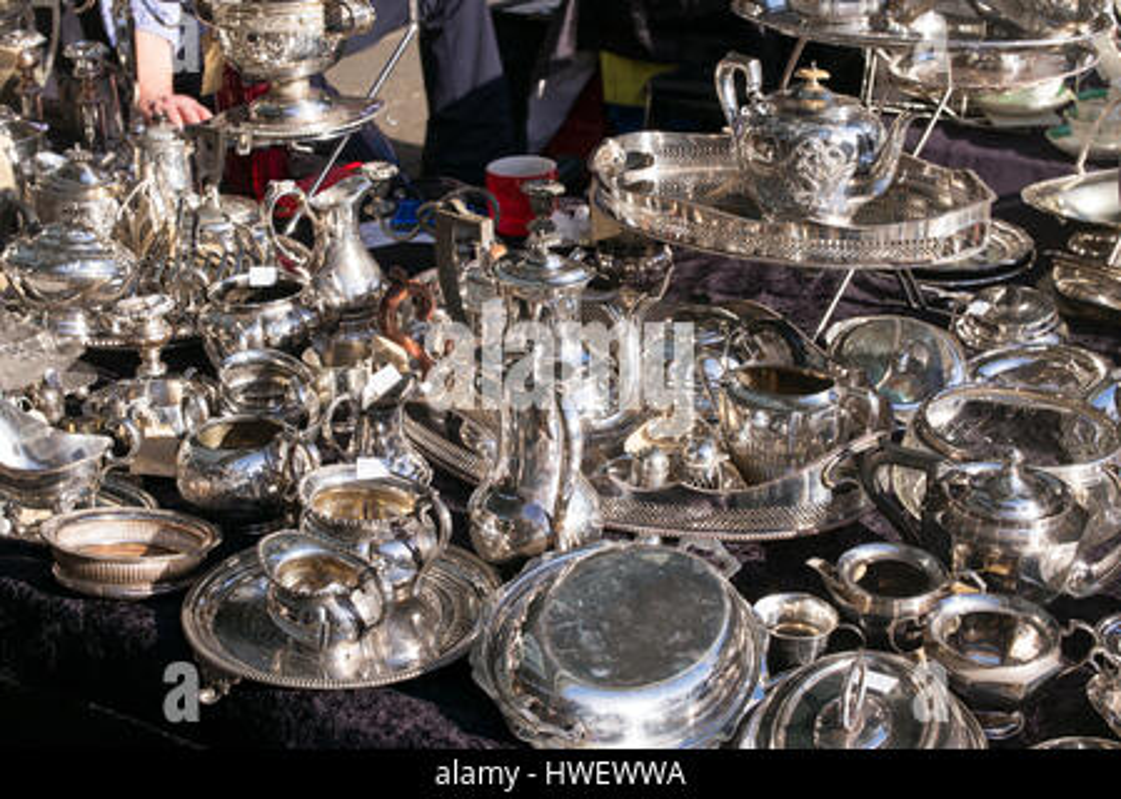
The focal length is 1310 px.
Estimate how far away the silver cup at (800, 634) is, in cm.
102.2
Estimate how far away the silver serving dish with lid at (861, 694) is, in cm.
88.7
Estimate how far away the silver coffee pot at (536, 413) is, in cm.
107.5
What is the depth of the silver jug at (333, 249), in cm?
144.0
